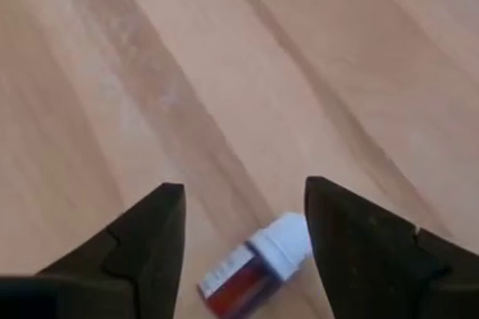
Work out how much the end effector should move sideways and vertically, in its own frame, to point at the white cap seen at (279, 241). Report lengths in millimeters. right 13 mm and down 27 mm
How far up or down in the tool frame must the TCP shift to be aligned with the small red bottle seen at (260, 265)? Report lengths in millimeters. down 33 mm
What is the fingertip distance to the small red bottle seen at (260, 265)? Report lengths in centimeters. 3.5 cm
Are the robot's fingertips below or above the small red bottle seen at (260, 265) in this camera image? above
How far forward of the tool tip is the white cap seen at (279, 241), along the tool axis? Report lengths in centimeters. 1.5 cm
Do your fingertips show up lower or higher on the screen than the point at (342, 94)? lower
